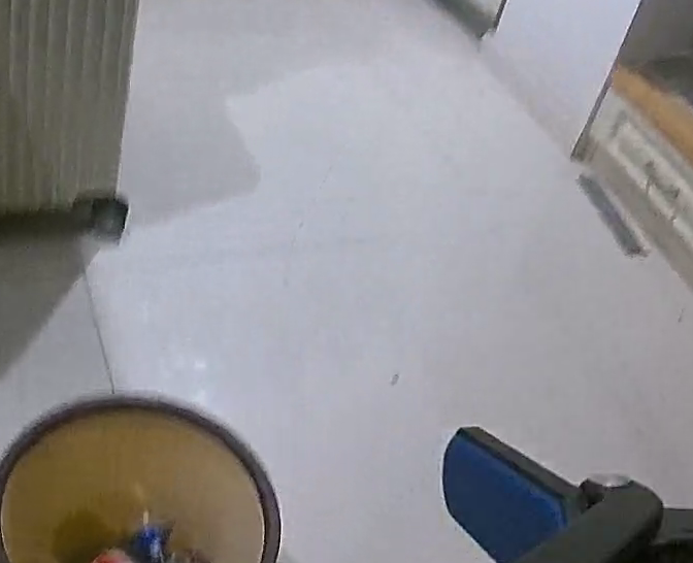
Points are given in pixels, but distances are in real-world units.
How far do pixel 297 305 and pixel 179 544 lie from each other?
0.511 meters

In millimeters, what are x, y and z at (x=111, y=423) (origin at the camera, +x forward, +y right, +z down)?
(671, -210, 131)

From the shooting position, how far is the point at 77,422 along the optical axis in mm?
647

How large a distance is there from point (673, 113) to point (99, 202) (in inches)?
46.53

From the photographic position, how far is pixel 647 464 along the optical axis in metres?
1.147

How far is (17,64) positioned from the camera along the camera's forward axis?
35.56 inches

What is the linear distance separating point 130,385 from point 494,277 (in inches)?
26.75

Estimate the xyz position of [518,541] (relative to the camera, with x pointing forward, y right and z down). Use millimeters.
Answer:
(116, 28, 41)

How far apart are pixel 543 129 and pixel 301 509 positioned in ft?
4.002

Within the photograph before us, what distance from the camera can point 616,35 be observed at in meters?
1.594

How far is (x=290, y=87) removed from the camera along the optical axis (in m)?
1.634

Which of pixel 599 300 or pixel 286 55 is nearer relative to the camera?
pixel 599 300

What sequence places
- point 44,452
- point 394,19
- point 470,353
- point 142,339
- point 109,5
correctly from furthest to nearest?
point 394,19
point 470,353
point 142,339
point 109,5
point 44,452

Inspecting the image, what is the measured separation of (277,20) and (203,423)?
1418 mm

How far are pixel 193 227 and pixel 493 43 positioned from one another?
1123mm

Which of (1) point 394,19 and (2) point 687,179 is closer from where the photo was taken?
(2) point 687,179

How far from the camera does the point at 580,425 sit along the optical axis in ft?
3.831

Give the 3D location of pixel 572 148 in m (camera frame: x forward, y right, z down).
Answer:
(1.753, 0.544, -0.303)

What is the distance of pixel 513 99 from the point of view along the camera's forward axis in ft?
6.208

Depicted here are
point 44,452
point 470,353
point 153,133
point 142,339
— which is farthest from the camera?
point 153,133

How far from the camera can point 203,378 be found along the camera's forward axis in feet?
3.392

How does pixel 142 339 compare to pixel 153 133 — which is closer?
pixel 142 339

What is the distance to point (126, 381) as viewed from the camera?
3.256ft
